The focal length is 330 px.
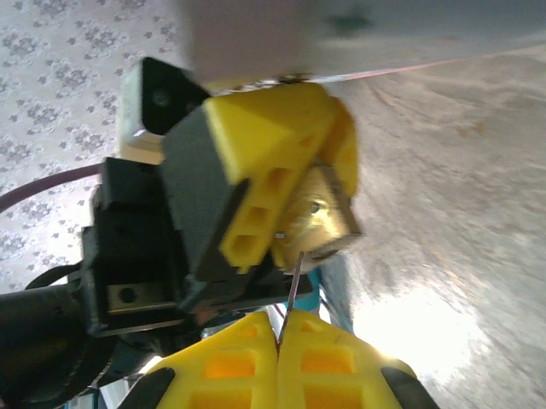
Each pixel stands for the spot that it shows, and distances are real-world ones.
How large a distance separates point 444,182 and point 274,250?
0.242ft

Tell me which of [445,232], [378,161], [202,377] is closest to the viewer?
[202,377]

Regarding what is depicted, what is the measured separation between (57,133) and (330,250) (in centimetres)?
67.1

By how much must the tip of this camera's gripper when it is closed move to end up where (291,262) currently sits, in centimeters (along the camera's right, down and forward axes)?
(0.5, -1.5, 2.3)

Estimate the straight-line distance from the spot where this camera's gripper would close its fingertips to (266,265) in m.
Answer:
0.037

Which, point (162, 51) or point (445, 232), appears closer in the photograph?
point (445, 232)

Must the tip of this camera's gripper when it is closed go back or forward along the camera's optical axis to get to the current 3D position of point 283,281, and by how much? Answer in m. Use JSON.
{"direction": "forward", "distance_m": 0.054}

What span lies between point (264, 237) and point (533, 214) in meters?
0.082

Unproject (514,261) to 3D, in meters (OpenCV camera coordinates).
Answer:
(0.078, 0.018, 0.107)

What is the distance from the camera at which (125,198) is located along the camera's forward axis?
0.428 ft

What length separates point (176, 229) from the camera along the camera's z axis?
0.430 feet

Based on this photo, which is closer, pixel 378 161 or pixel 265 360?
pixel 265 360

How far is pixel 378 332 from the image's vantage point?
0.722 ft

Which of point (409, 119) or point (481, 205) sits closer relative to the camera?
point (481, 205)

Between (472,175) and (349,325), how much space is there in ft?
0.615

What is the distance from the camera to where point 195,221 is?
108 millimetres

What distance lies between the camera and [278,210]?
110mm

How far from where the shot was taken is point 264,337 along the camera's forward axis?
2.98 inches

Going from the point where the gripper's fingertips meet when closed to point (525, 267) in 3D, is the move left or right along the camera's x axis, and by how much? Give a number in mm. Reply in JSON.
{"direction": "right", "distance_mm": 78}

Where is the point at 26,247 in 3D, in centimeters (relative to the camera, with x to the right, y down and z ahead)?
(-49.2, 8.5, 65.6)

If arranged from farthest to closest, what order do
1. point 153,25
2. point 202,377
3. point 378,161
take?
1. point 153,25
2. point 378,161
3. point 202,377

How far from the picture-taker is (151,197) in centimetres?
13.7

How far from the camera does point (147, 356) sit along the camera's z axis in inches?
6.94

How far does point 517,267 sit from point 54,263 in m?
0.788

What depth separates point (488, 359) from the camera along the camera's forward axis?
12.7 centimetres

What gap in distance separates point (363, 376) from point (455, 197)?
93 mm

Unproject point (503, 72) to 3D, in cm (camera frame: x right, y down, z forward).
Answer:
(6.9, -4.0, 9.9)
